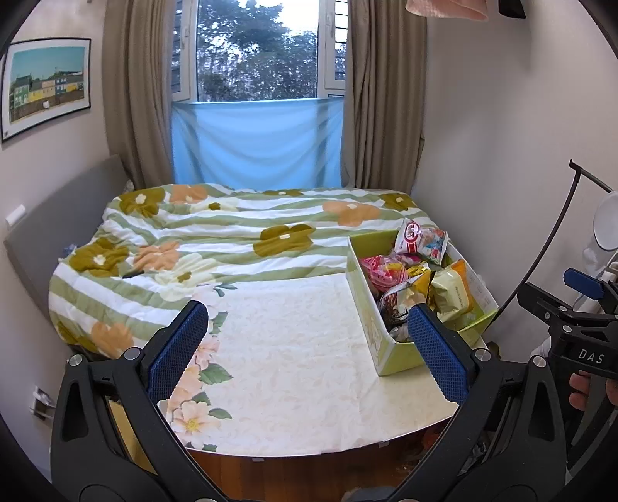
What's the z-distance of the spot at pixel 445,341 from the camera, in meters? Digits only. 0.082
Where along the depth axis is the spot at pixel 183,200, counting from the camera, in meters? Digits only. 1.305
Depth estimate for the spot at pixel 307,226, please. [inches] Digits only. 46.1
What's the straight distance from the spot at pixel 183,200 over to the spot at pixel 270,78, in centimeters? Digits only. 98.2
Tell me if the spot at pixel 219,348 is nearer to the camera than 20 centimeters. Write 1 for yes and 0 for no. 0
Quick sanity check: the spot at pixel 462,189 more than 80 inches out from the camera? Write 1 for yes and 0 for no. 0
